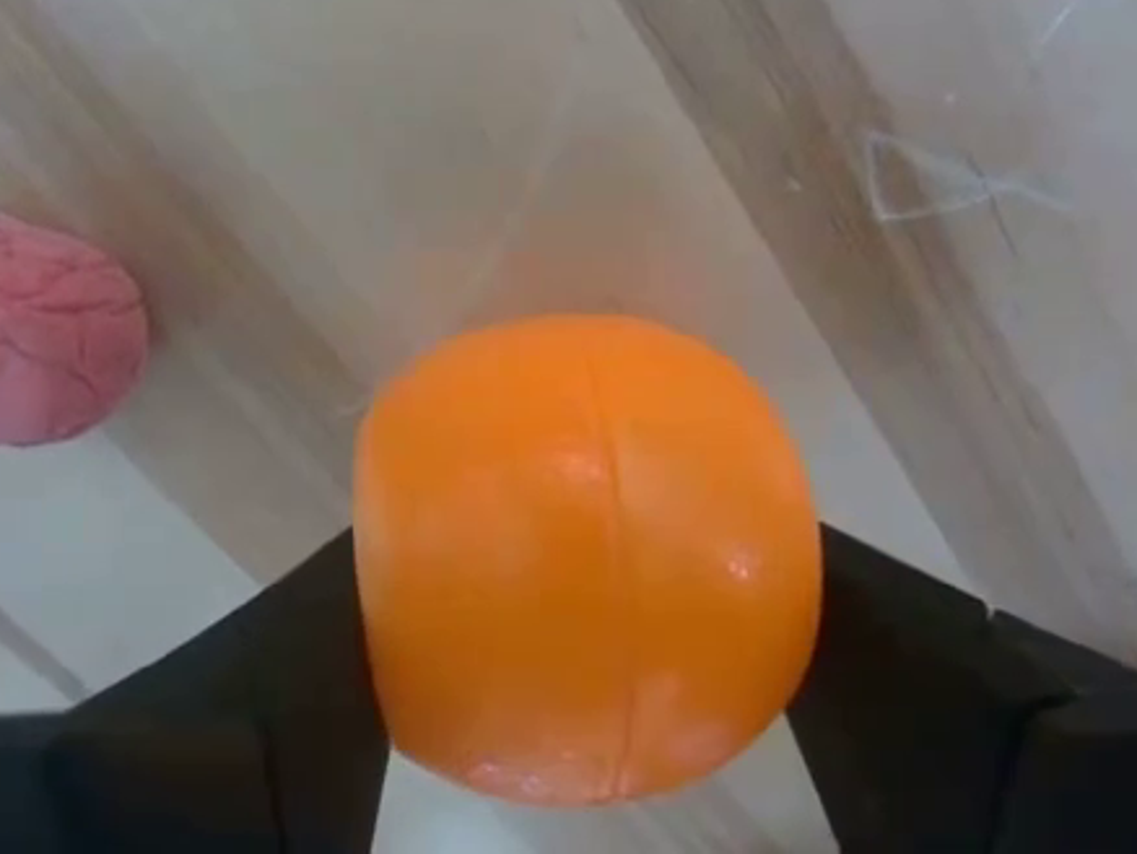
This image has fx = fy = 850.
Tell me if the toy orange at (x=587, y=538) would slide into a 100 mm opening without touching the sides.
yep
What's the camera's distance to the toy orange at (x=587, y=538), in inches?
2.8
